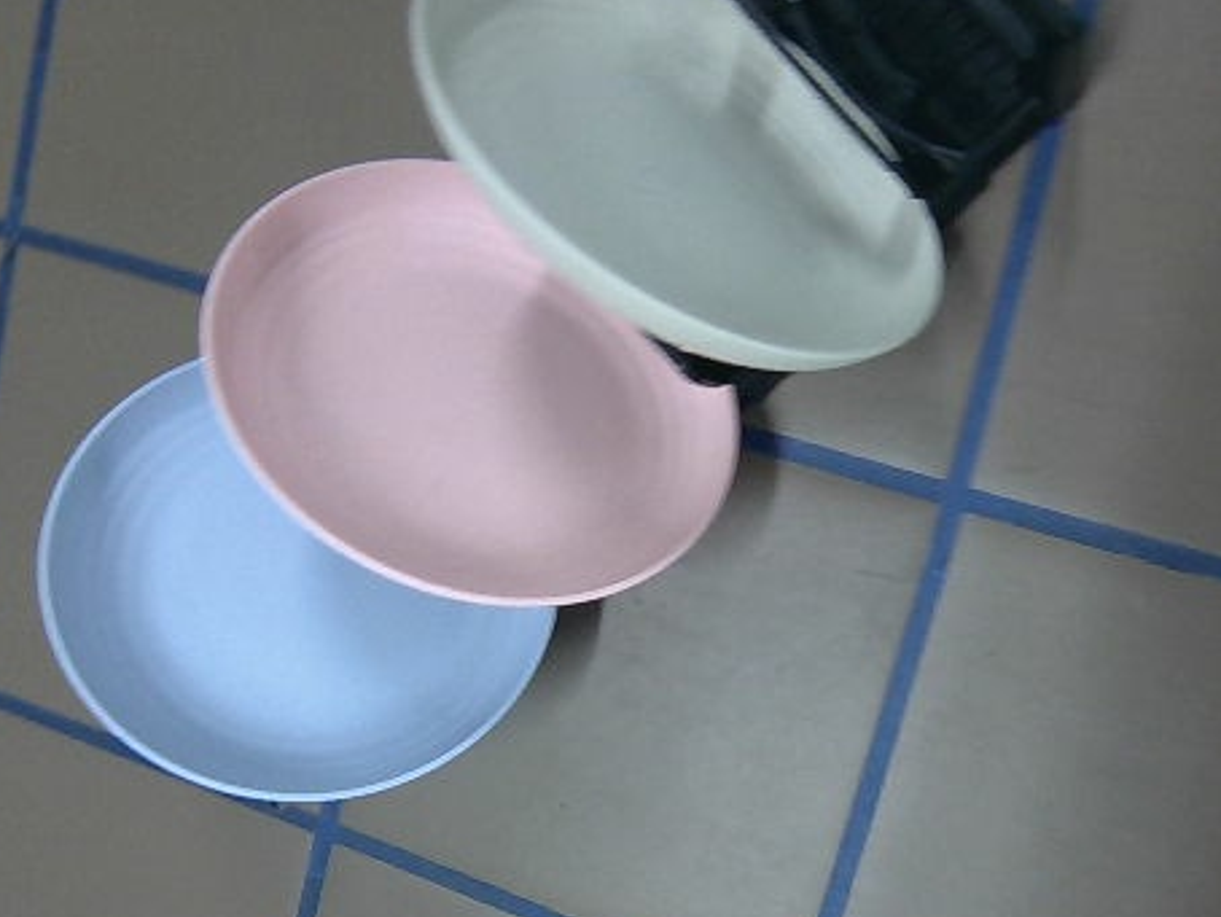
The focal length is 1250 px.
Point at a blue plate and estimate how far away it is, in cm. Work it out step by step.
Pixel: (278, 673)
Opposite edges: (61, 482), (453, 756)
Apparent size = sqrt((453 - 61)^2 + (756 - 482)^2) = 478 px
Physical size ≈ 19.3 cm
Depth = focal length * physical size / apparent size = 1250 * 19.3 / 478 = 50.5 cm
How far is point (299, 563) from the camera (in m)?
0.55
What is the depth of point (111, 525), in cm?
51.5
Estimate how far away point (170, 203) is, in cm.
59.5
